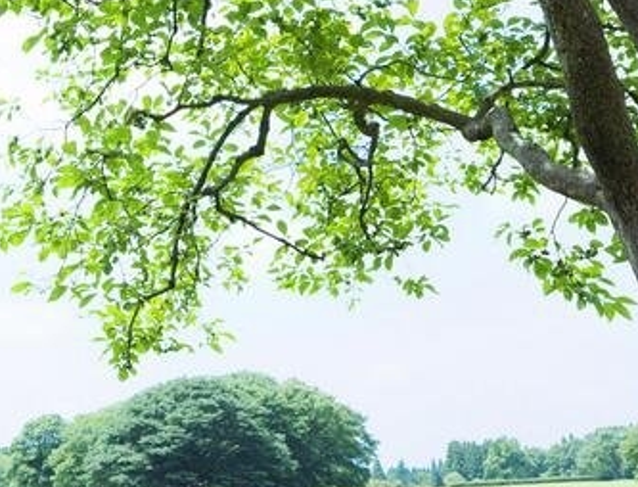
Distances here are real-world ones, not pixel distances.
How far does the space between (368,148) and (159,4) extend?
13.6 ft

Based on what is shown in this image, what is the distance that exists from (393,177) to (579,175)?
4.91 metres

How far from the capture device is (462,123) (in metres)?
7.29

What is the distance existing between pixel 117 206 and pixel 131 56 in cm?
143

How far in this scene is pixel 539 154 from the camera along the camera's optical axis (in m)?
6.62

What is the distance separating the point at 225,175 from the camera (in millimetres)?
10064

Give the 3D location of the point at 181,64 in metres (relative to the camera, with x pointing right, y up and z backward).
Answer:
(-1.35, 1.75, -9.07)

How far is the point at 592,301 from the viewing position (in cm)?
927

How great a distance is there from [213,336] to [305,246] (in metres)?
1.47

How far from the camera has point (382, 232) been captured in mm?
10781

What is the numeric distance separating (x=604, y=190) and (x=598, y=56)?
0.75 m

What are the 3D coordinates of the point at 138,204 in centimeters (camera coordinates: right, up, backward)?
(-172, 38, -891)

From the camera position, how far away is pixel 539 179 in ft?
21.1

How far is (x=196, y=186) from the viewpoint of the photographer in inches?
360

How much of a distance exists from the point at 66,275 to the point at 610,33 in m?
5.75

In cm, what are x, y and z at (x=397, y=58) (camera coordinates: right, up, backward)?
(80, 193, -988)

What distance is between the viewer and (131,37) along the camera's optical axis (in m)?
8.53

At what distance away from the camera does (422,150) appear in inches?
442
